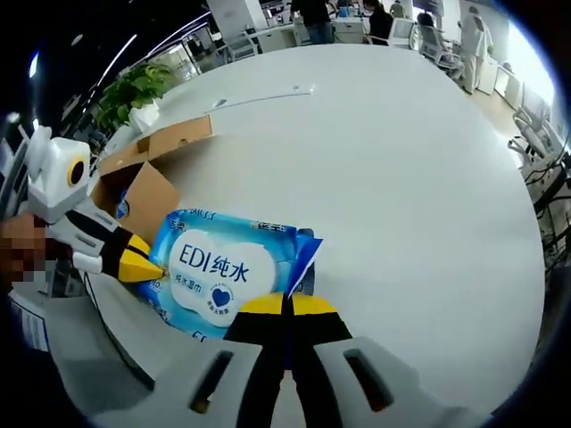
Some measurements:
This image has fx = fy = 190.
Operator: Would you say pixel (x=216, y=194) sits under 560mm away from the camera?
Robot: yes
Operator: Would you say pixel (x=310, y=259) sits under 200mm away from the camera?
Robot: yes
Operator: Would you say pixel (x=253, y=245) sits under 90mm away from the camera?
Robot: no
